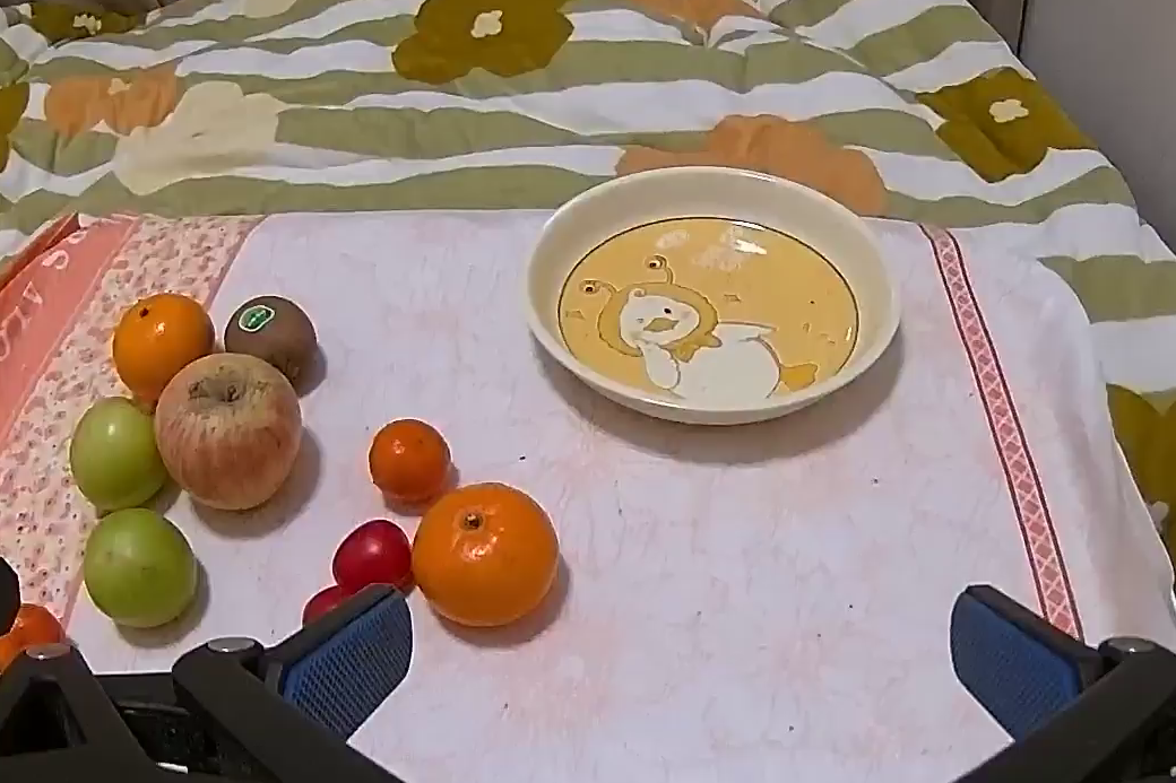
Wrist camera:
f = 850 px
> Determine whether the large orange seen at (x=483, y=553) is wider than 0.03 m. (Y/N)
Y
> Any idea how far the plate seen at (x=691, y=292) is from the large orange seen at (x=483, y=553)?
0.213 m
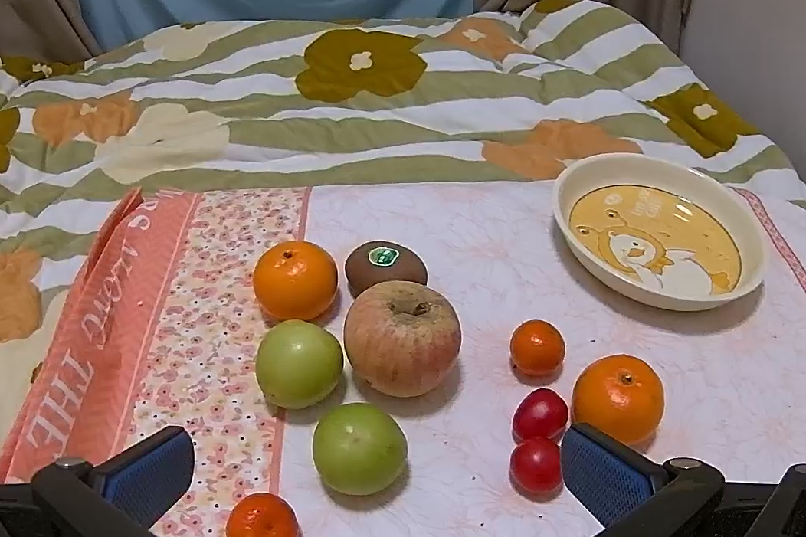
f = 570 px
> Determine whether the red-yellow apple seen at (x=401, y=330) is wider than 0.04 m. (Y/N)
Y
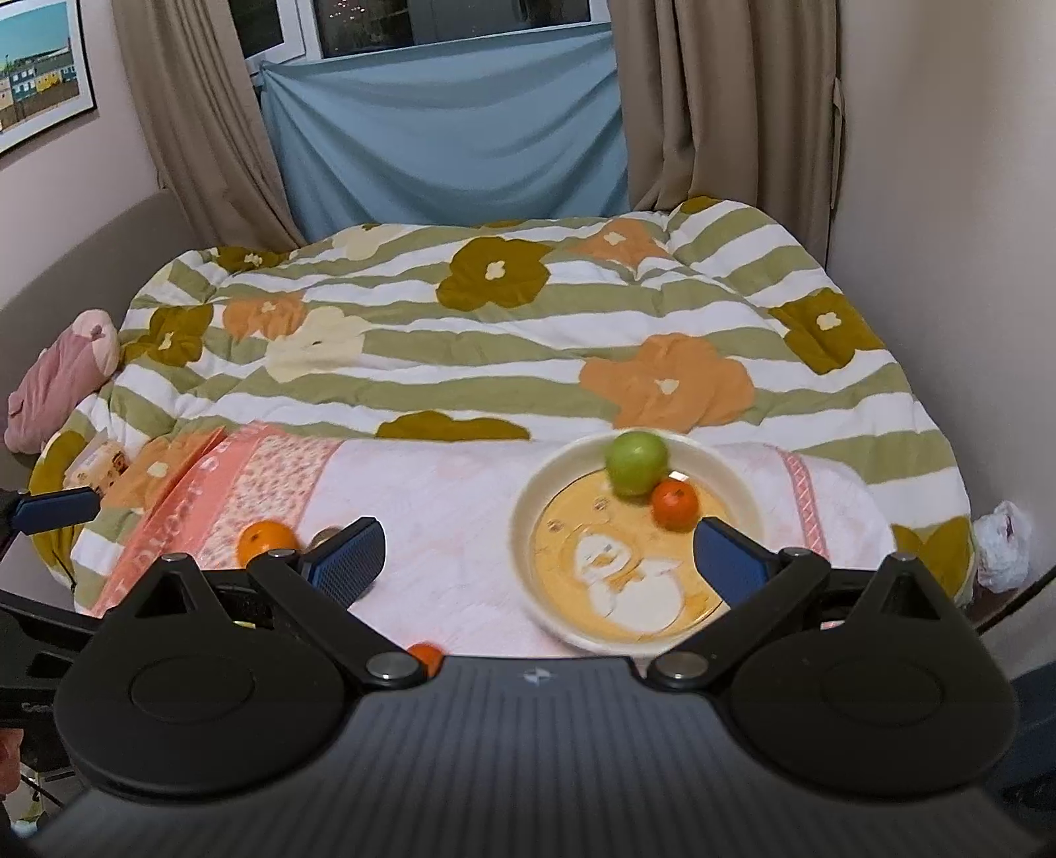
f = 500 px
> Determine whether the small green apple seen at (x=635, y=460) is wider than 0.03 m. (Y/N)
Y
